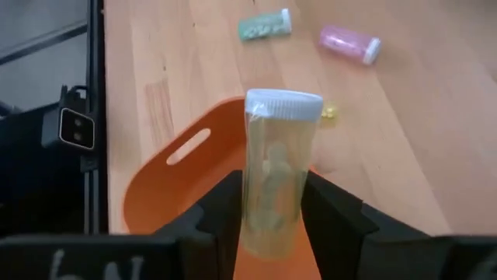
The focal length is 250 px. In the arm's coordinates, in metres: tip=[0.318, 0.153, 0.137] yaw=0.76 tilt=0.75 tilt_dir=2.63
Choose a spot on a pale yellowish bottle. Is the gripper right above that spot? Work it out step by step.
Pale yellowish bottle: at (273, 168)
Going straight down, the gripper lands at: (272, 182)
Error right in the picture: about 0.004 m
Error up in the picture: about 0.002 m
Picture right, in the arm's axes = (cos(yaw), sin(yaw)) = (cos(0.76), sin(0.76)) = (0.725, 0.689)
Picture up, in the arm's axes = (-sin(yaw), cos(yaw)) = (-0.689, 0.725)
Move = error right * picture right + error up * picture up = 0.004 * (0.725, 0.689) + 0.002 * (-0.689, 0.725) = (0.002, 0.004) m
New position = tip + move = (0.318, 0.153) + (0.002, 0.004) = (0.320, 0.157) m
Distance to move = sqrt(0.002^2 + 0.004^2) = 0.004 m
Lined up (within 0.02 m)? 0.004 < 0.02, so yes
